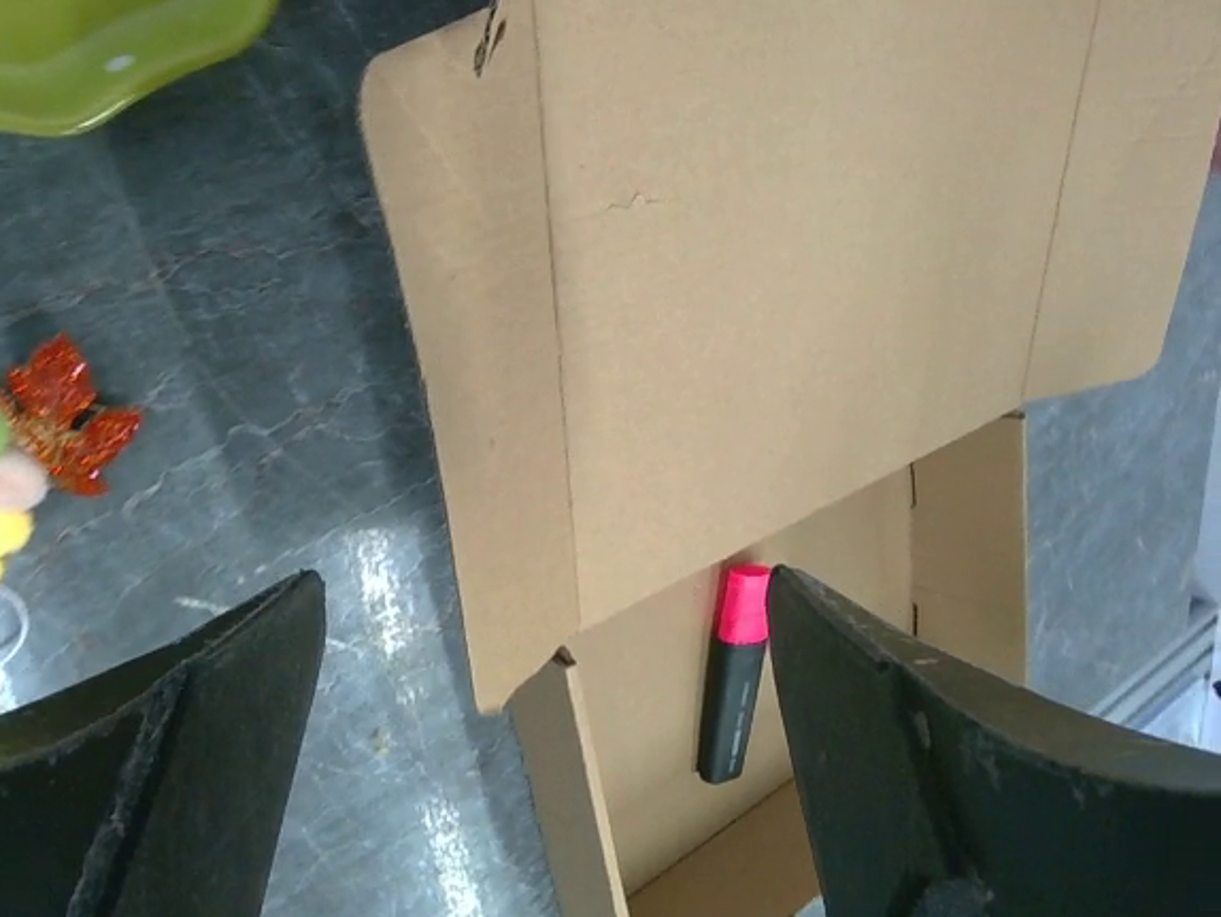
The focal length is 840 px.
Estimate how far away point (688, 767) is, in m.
0.397
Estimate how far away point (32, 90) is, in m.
0.193
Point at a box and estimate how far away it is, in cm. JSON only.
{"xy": [749, 226], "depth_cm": 23.9}
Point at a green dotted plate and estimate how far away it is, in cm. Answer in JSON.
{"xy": [37, 45], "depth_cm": 19.6}
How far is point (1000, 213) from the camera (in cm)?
31.1
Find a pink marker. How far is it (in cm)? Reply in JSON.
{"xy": [741, 626], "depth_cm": 37.1}
